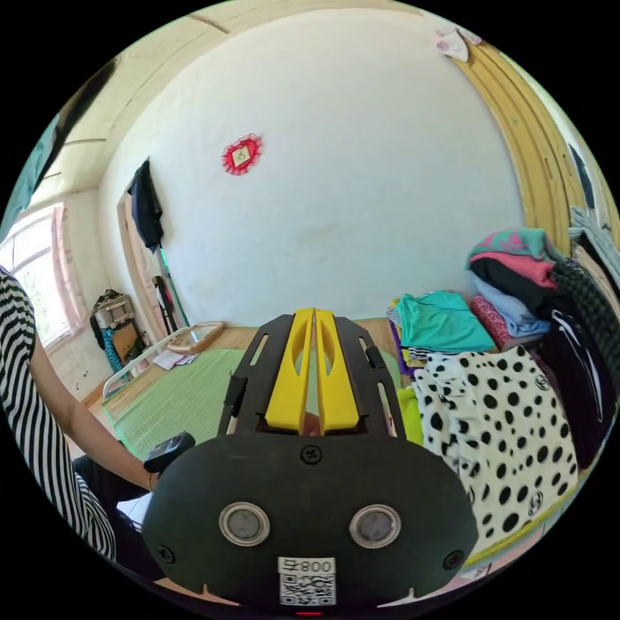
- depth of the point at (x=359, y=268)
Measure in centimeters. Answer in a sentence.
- From the lens, the point at (x=359, y=268) is about 94.4 centimeters away.
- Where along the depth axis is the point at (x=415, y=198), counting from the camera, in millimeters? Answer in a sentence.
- The camera sees the point at (x=415, y=198) at a depth of 703 millimeters.
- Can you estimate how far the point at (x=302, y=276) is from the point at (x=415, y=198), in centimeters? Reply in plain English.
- Straight-line distance, the point at (x=415, y=198) to the point at (x=302, y=276): 75.3 centimeters.
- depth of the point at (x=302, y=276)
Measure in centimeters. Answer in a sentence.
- Relative to the camera, the point at (x=302, y=276) sits at a depth of 104.2 centimeters.
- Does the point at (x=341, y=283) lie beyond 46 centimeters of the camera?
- Yes
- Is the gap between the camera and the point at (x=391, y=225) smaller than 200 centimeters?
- Yes
